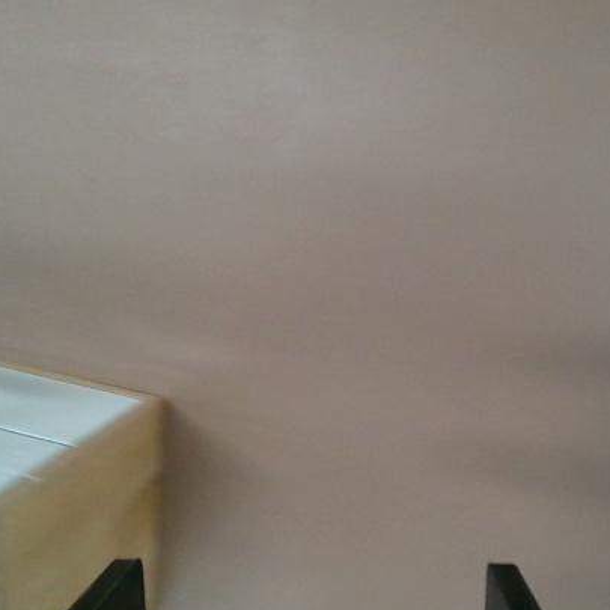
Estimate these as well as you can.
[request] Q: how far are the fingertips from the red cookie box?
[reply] The camera can't see the red cookie box from here.
